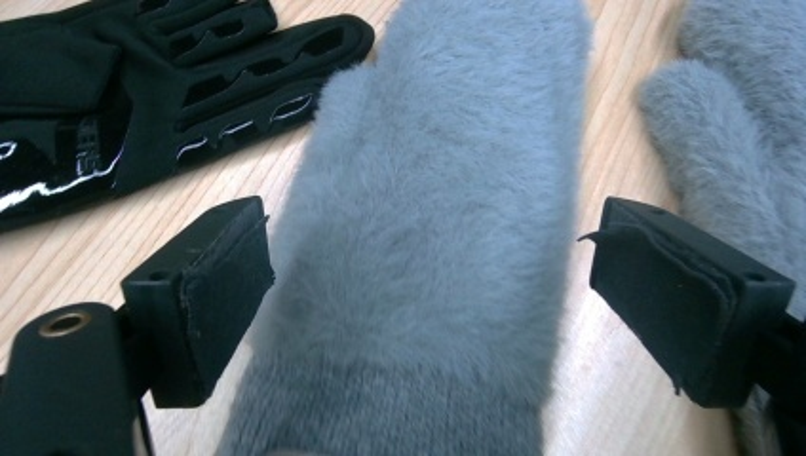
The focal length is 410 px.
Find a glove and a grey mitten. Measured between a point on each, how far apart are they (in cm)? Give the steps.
Glove: pixel (403, 175), depth: about 14.4 cm
Grey mitten: pixel (723, 101), depth: about 15.2 cm
Offset across the image: about 12.2 cm
Depth offset = 15.2 - 14.4 = 0.8 cm
Straight-line distance = sqrt(offset across the image^2 + depth offset^2) = sqrt(12.2^2 + 0.8^2) = 12.2 cm
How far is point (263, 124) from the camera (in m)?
0.155
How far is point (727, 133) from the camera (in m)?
0.147
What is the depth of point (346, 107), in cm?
16.2
